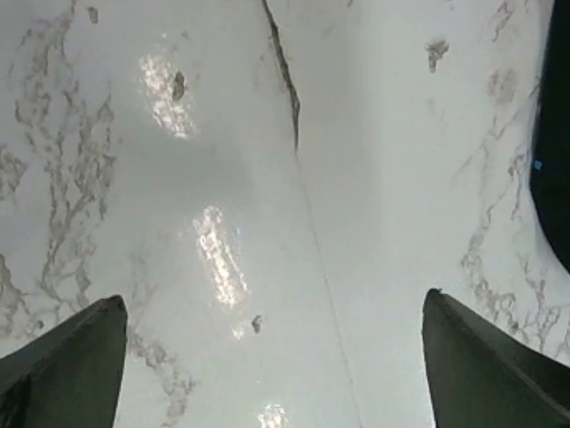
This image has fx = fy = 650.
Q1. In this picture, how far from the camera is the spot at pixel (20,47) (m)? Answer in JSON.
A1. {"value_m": 0.155}

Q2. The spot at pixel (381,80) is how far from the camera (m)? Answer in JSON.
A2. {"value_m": 0.202}

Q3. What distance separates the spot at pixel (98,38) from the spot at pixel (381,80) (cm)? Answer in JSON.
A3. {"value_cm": 8.6}

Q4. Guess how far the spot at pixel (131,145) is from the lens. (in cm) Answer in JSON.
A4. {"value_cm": 17.3}

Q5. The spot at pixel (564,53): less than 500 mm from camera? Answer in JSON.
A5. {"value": true}

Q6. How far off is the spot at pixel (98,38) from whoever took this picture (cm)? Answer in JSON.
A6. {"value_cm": 16.2}

